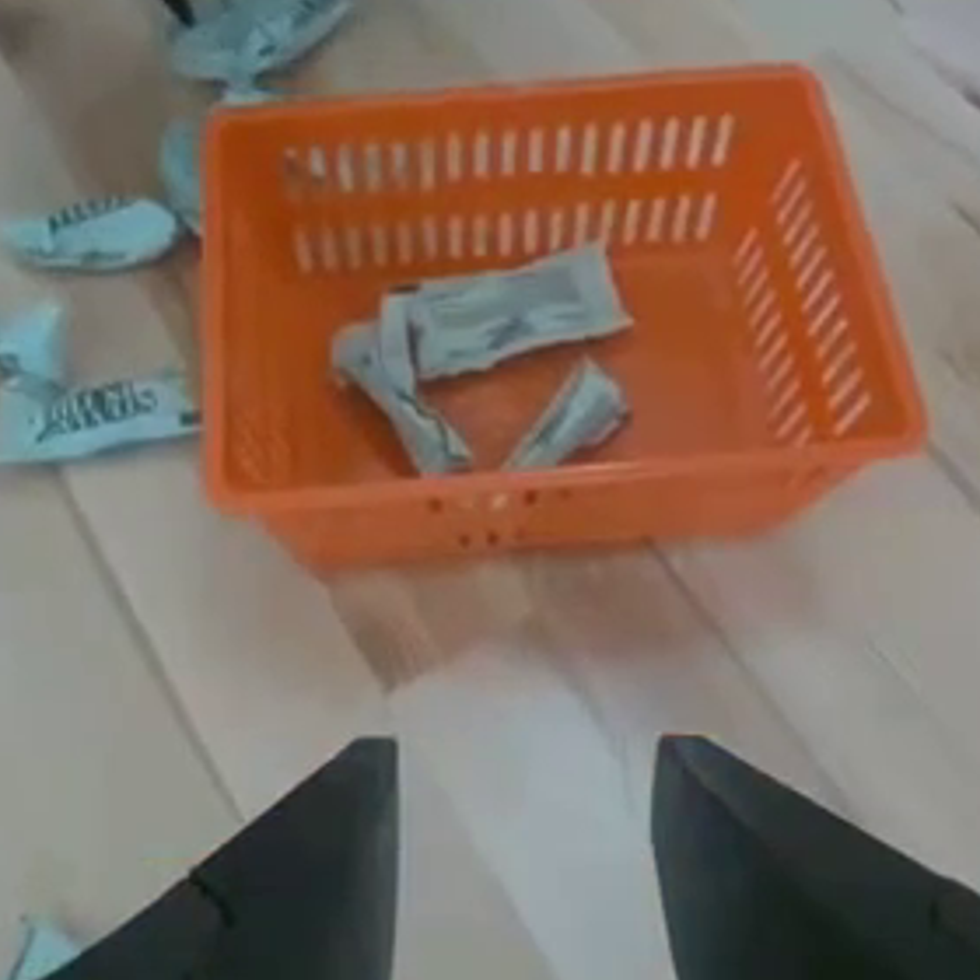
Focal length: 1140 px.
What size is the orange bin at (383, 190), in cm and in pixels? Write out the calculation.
Real span ≈ 15.3 cm
Edges: (203, 342), (883, 290)
Span in pixels = √((883 - 203)² + (342 - 290)²) = 682 px
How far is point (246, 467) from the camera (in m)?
0.256
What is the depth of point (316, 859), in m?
0.078
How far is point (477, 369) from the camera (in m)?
0.311
